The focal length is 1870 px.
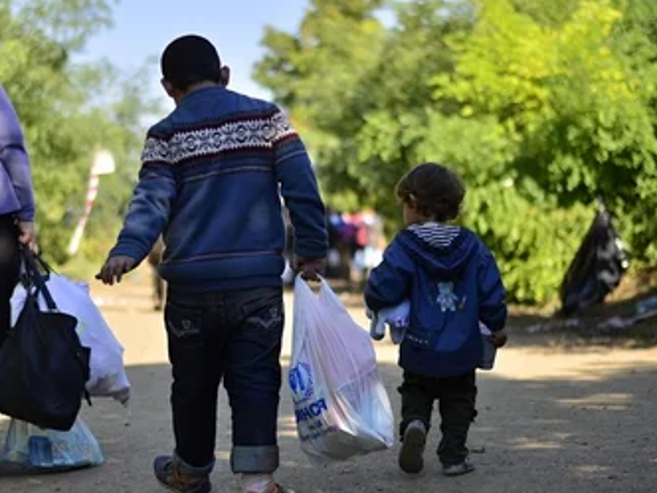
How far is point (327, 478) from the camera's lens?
7.97 meters

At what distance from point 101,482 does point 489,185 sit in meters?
14.5

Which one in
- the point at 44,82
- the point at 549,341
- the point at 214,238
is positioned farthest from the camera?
the point at 44,82

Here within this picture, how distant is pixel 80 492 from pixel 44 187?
21329 mm

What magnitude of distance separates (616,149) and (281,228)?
13.4 meters

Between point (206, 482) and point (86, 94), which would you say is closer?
point (206, 482)

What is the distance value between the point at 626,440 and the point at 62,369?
2.91m

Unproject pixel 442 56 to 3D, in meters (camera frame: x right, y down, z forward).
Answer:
(1.77, -2.96, 29.26)

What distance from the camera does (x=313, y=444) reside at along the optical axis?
744 centimetres

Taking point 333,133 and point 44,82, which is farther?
point 333,133

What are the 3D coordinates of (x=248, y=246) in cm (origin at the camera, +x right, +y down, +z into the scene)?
(-30, 0, 706)

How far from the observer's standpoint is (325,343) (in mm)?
7472

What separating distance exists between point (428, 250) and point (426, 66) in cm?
2169

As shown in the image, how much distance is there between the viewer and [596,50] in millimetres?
21109

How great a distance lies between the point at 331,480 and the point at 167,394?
4.19m

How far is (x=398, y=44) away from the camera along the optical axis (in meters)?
31.0

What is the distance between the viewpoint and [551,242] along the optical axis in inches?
859

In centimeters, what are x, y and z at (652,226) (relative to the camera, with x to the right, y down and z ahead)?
(363, -22, 2125)

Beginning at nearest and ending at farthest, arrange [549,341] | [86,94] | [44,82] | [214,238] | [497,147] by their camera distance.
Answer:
1. [214,238]
2. [549,341]
3. [497,147]
4. [44,82]
5. [86,94]

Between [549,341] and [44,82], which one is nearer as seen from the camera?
[549,341]

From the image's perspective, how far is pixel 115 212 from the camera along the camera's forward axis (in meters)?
38.8

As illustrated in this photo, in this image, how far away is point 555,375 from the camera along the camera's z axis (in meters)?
13.2

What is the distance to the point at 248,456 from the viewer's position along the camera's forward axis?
276 inches
